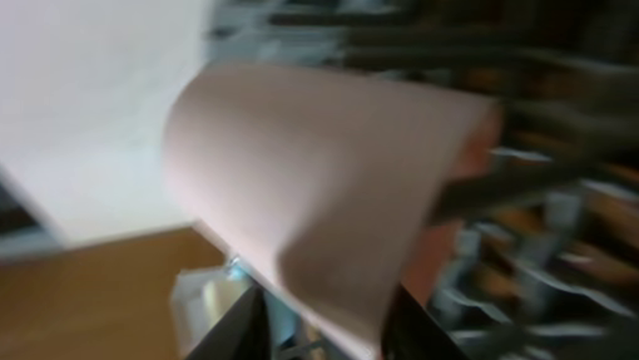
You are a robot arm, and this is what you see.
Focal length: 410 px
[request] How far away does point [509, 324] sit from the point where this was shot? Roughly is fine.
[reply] 18 cm.
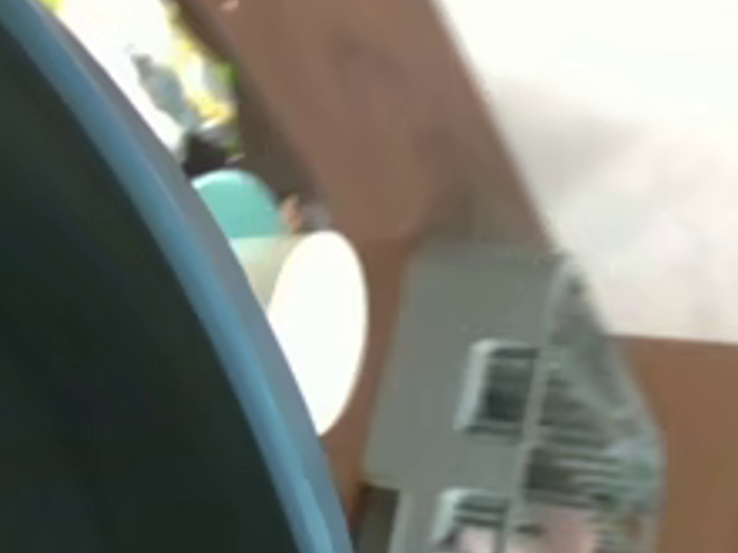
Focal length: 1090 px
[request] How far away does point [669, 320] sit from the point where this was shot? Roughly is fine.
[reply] 115 cm.
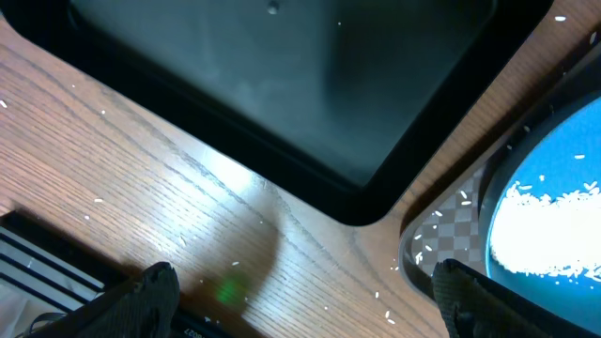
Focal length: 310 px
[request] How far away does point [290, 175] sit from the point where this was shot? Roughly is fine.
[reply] 22 cm.
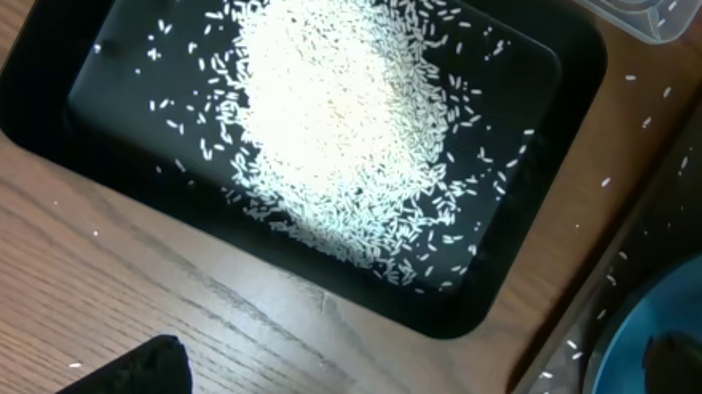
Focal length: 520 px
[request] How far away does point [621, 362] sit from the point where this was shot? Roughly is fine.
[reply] 30 cm.
